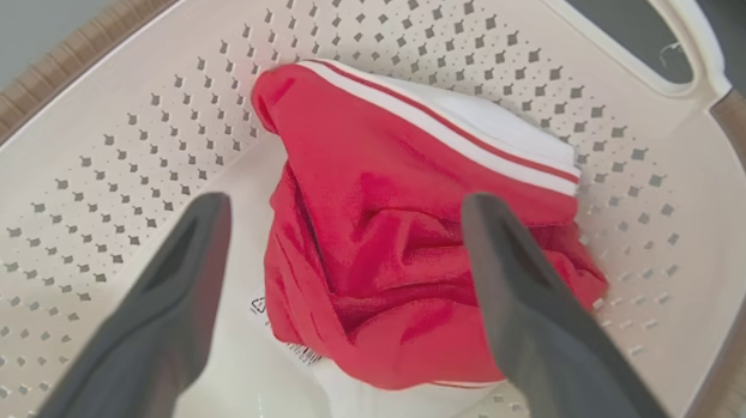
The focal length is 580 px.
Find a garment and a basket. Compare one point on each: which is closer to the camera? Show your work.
Garment: pixel (385, 240), depth ≈ 23.4 cm
Basket: pixel (97, 37), depth ≈ 18.9 cm
Comparison: 18.9 < 23.4
Closer to the camera: basket
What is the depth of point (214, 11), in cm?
22.1
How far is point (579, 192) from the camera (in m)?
0.283
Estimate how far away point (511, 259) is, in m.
0.084
